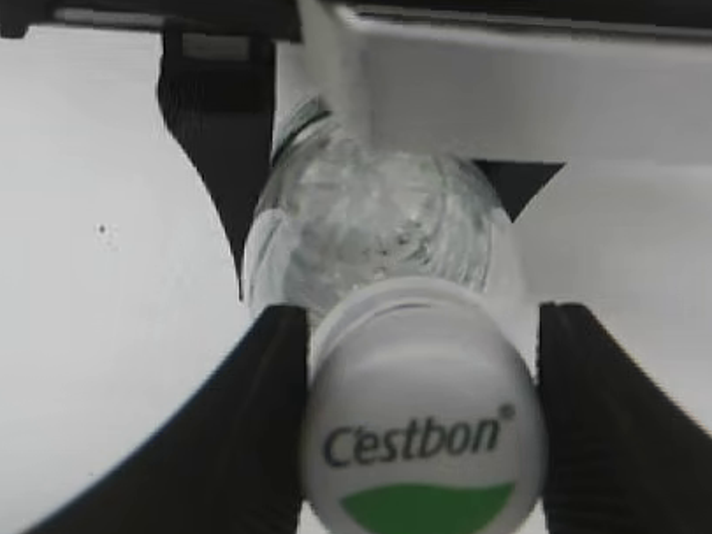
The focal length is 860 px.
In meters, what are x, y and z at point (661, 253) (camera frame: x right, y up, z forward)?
(0.107, 0.004, 0.297)

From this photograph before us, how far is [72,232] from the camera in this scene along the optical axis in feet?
0.899

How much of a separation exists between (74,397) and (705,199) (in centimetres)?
22.0

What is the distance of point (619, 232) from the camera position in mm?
293

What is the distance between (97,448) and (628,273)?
0.612 ft

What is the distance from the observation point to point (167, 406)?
0.294 m

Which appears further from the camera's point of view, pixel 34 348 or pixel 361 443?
pixel 34 348

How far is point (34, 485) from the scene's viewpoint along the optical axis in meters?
0.296

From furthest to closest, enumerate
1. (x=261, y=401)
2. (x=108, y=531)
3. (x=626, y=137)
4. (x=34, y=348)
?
(x=34, y=348), (x=626, y=137), (x=261, y=401), (x=108, y=531)

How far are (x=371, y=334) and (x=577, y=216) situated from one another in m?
0.200

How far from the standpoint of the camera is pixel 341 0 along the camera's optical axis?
91 mm

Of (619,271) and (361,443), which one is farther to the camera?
(619,271)

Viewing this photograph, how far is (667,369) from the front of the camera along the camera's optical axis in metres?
0.310

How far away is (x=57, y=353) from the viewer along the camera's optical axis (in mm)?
284

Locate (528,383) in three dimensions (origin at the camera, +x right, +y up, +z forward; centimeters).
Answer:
(2.1, -1.4, 10.5)

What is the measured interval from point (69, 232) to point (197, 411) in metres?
0.196

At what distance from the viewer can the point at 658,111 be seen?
0.112 metres

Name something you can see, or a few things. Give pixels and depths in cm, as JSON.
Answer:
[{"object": "small round white plastic cap", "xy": [426, 445], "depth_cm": 10.3}]
